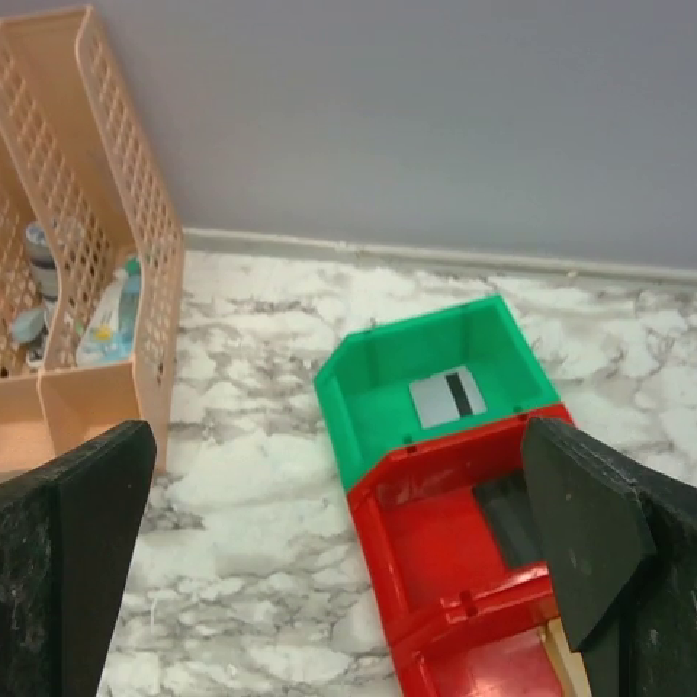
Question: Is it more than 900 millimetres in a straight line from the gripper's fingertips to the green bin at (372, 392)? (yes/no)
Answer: no

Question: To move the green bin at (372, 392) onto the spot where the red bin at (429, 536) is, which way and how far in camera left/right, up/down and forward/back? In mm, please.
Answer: right: 45 millimetres, then down: 109 millimetres, then back: 91 millimetres

